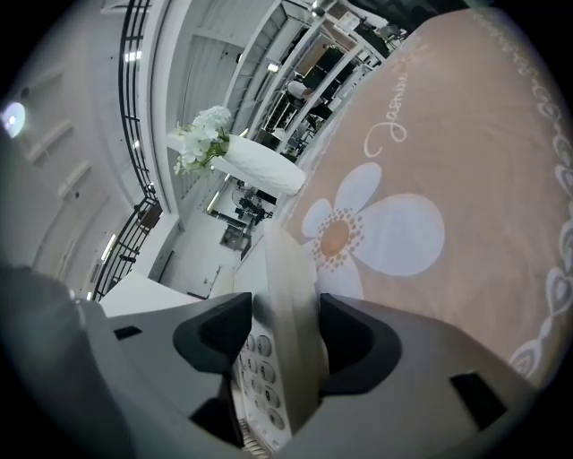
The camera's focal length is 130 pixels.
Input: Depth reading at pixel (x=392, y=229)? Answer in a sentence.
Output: I'd say 0.3 ft.
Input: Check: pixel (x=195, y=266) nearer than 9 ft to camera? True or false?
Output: false
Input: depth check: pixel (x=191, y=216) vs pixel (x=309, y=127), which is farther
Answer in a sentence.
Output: It's pixel (x=191, y=216).
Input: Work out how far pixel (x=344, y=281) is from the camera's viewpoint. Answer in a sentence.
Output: I'd estimate 0.3 ft.
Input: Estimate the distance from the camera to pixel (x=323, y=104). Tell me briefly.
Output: Roughly 5.6 ft.
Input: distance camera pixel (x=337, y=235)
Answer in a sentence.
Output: It's roughly 0.4 ft from the lens.
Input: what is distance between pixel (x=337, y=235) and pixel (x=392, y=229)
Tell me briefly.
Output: Best guess: 0.2 ft.
